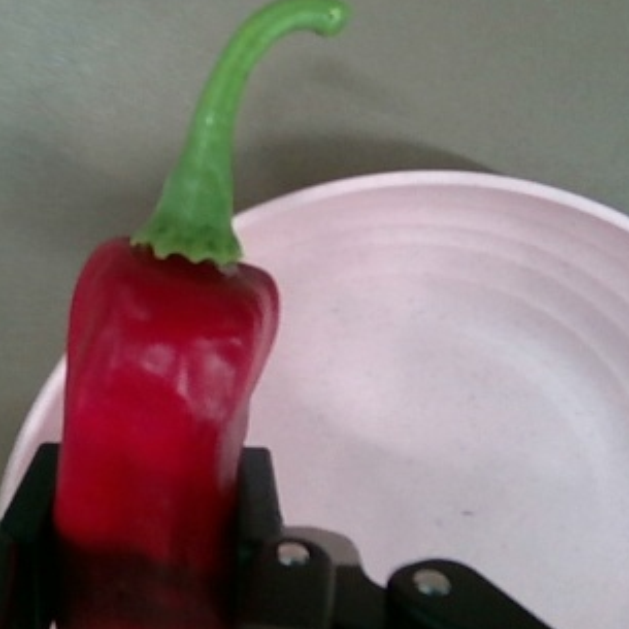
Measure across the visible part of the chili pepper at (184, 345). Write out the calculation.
True size ≈ 3.1 cm
Endpoints: (69, 323), (264, 361)
Size in the image = √((264 − 69)² + (361 − 323)²) = 199 px
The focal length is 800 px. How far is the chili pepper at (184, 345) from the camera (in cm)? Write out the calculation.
Depth = focal length × true size / size in the image = 800 × 3.1 / 199 = 12.5 cm
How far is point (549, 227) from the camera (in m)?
0.180
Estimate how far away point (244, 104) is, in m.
0.197
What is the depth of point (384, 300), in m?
0.195
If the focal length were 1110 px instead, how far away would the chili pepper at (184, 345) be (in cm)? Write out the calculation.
Depth = focal length × true size / size in the image = 1110 × 3.1 / 199 = 17.3 cm
